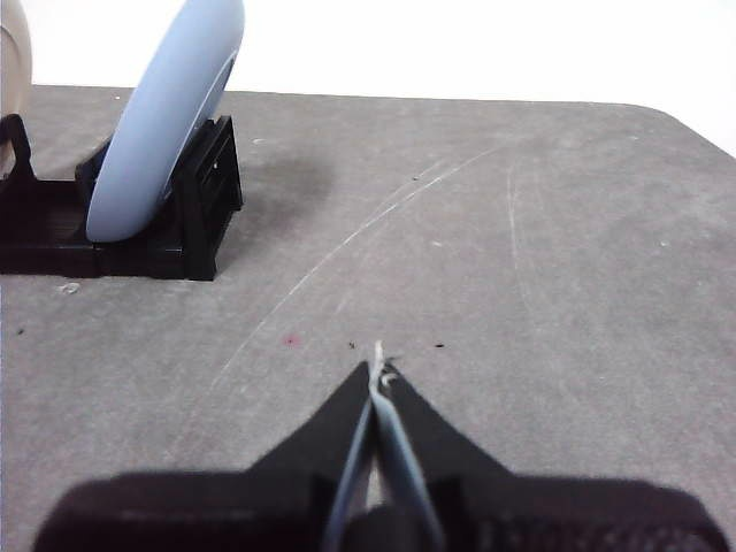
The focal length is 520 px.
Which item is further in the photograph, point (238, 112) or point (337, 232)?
point (238, 112)

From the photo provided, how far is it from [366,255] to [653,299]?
0.203m

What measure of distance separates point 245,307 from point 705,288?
1.054ft

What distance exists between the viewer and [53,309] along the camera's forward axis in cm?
32.5

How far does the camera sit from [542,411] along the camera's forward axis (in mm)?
273

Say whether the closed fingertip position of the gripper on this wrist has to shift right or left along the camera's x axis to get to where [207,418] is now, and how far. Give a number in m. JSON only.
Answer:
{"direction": "left", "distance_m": 0.085}

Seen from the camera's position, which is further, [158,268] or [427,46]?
[427,46]

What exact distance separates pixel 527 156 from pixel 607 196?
107 millimetres

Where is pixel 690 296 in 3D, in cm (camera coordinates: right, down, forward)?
(21.8, 1.5, 36.2)

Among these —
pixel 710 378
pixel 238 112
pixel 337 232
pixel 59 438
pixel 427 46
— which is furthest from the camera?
pixel 427 46

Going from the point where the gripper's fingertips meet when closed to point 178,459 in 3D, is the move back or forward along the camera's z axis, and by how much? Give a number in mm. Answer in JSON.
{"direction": "forward", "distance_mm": 107}

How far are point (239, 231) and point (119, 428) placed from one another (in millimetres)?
195

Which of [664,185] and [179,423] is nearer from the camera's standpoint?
[179,423]

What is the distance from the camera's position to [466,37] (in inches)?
27.26

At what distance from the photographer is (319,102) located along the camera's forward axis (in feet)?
2.306

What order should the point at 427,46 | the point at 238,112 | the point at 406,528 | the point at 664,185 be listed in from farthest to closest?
the point at 427,46 → the point at 238,112 → the point at 664,185 → the point at 406,528

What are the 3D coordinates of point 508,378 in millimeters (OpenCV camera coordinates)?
(74, 59, 291)

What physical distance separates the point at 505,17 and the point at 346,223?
1.401 feet

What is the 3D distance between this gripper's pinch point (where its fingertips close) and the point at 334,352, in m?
0.173

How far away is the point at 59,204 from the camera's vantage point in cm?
42.7

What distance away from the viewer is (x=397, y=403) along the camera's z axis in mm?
104

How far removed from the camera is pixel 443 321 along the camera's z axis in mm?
330

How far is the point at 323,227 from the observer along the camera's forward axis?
0.426 m

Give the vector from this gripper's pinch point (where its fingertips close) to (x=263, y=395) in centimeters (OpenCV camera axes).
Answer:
(-6.0, 3.8, 14.1)

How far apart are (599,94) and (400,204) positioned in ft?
1.434

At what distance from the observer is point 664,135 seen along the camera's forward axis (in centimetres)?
64.5

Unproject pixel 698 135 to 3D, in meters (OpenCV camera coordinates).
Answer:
(0.402, -0.174, 0.651)
